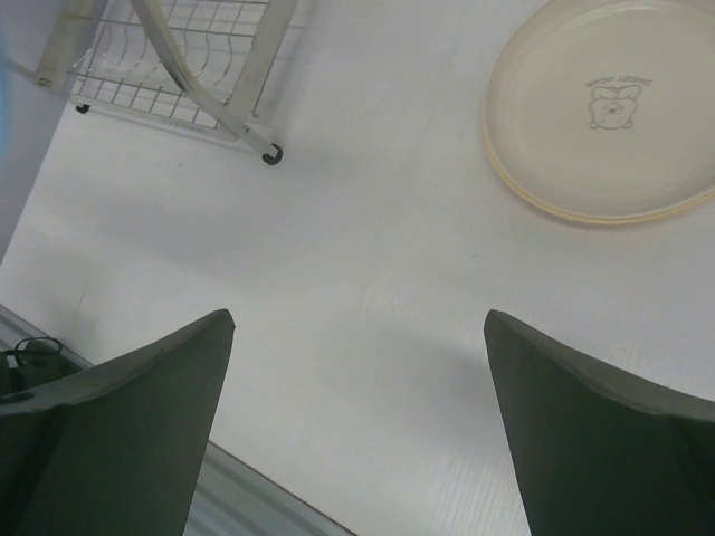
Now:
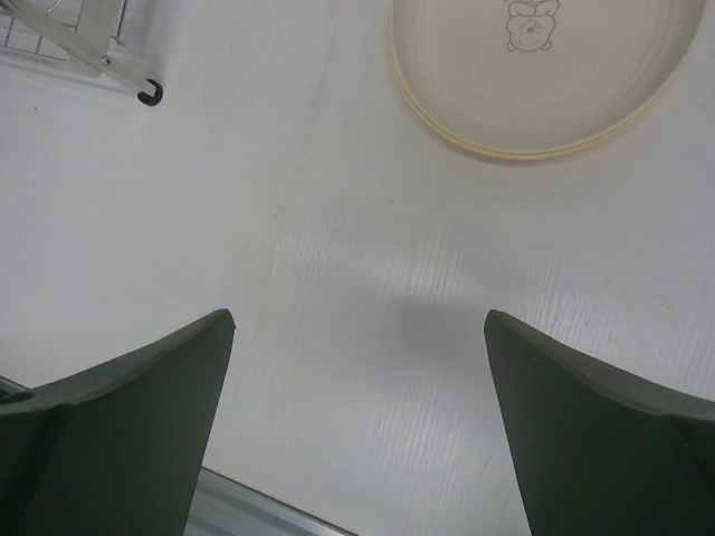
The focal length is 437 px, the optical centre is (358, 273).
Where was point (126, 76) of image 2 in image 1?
[257, 141]
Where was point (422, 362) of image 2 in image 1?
[496, 408]
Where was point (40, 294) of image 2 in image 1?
[162, 315]
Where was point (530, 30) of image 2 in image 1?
[612, 111]
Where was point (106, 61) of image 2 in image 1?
[245, 130]
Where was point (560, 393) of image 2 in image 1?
on the gripper
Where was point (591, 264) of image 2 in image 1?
[672, 327]
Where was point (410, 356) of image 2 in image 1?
[484, 402]
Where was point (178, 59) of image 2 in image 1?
[298, 129]
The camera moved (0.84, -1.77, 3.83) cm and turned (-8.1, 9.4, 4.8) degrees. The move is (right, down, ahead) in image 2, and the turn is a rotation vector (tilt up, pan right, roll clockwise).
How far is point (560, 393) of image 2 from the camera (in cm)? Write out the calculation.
Match in image 1: it moves with the camera, so can't triangulate
Depth ≈ 9.5 cm
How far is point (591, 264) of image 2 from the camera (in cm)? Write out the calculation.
Match in image 1: (672, 327)
Lens distortion: small
Corrected for the turn = (672, 327) rotated by (8.1, -9.4, -4.8) degrees = (574, 242)
Shift in y = 242 − 264 = -22 px
Pixels from centre = 242 − 273 = -31 px
Depth = (focal length × move down − pixels from centre × move ahead) ÷ shift = (437 × (-1.77) − (-31) × 3.83) ÷ (-22) = (-773.49 − (-118.73)) ÷ (-22) = -654.76 ÷ (-22) = 29.8 cm
